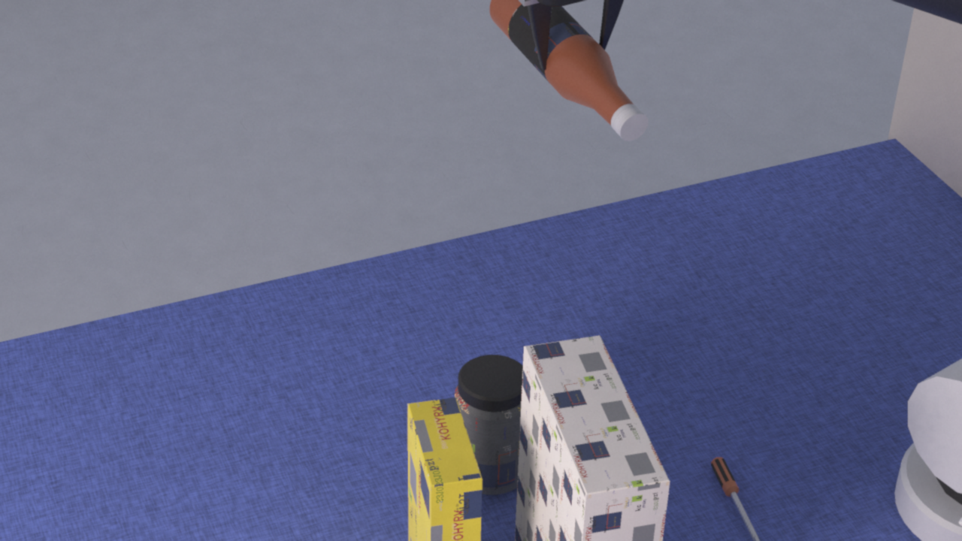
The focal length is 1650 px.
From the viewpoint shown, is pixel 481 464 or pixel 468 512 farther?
pixel 481 464

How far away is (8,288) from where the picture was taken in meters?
2.945

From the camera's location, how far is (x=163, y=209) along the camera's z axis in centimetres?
314.9

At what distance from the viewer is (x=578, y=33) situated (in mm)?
1582

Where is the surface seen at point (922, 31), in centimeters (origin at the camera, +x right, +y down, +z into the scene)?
(46.2, -25.0, 172.9)

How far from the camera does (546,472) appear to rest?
118.3cm

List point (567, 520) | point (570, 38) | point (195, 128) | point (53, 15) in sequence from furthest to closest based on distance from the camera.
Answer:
point (53, 15) → point (195, 128) → point (570, 38) → point (567, 520)

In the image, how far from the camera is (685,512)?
1354 mm

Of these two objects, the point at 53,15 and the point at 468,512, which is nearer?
the point at 468,512

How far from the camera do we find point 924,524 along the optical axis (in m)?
1.320

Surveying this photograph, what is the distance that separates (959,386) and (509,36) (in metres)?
0.605

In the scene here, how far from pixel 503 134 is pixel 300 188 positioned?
44.9 centimetres

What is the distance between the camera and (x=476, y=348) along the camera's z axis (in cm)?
151.6

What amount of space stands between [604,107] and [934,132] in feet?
1.387

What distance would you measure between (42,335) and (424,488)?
1.640 feet

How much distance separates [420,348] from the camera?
151.4cm

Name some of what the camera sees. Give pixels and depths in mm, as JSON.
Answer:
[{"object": "screwdriver", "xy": [731, 491], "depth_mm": 1361}, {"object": "jar", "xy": [492, 418], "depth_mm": 1308}]

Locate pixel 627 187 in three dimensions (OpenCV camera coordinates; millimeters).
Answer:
(288, -163, 3241)
